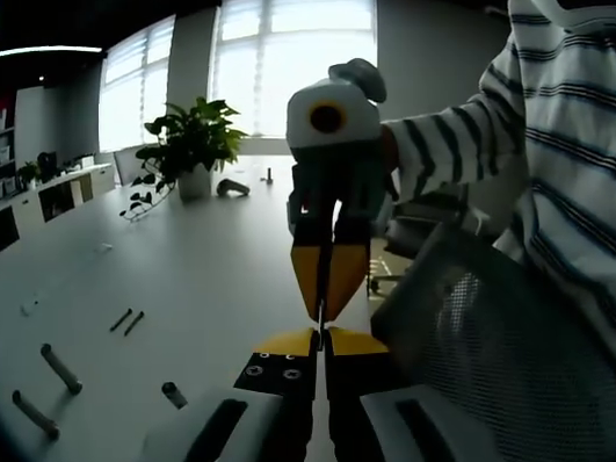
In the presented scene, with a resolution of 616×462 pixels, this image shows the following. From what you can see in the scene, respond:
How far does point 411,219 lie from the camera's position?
133.5cm

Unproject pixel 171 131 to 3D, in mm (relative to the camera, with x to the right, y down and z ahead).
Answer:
(-462, -325, 681)

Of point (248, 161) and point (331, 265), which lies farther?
point (248, 161)

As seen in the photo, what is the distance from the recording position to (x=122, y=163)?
1222 millimetres

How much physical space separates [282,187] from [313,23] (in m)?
2.093

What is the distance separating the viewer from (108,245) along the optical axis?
0.452m

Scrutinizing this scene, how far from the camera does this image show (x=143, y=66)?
2.220 m

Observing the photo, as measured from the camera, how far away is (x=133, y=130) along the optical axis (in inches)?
102.18

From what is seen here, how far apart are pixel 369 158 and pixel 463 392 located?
8.98 inches

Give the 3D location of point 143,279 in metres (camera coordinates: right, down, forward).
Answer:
(-0.293, 0.088, 0.360)

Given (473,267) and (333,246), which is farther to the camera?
(473,267)

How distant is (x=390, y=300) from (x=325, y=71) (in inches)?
93.04

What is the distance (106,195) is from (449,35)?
10.059 ft

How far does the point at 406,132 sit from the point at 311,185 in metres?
0.137

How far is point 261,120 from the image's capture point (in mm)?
2295

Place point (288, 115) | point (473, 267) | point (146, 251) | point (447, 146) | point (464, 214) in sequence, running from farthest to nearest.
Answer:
point (464, 214), point (146, 251), point (447, 146), point (473, 267), point (288, 115)

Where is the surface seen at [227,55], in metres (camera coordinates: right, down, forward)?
(-0.889, -1.883, 2.054)

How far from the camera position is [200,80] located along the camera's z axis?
7.030ft

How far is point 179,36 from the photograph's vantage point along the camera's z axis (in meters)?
1.932

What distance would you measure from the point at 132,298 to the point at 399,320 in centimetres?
39.3

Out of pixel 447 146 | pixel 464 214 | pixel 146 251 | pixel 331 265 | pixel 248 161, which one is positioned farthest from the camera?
pixel 248 161

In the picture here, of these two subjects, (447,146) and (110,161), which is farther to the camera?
(110,161)

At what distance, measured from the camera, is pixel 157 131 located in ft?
2.242
